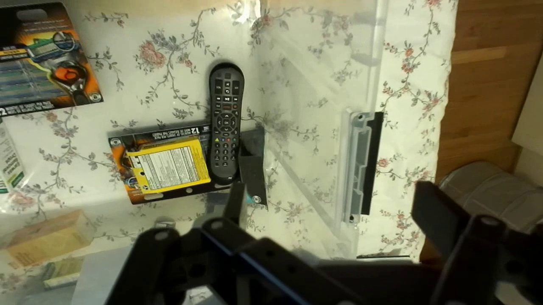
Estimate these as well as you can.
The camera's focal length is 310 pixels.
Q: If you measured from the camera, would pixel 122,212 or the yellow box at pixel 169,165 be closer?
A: the yellow box at pixel 169,165
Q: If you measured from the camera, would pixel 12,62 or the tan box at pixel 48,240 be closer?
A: pixel 12,62
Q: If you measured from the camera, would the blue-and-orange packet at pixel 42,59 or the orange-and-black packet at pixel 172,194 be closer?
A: the blue-and-orange packet
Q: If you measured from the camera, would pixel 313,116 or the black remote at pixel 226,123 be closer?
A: pixel 313,116
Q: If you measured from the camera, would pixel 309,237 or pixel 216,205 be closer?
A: pixel 216,205
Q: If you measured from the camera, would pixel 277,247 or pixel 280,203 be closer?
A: pixel 277,247
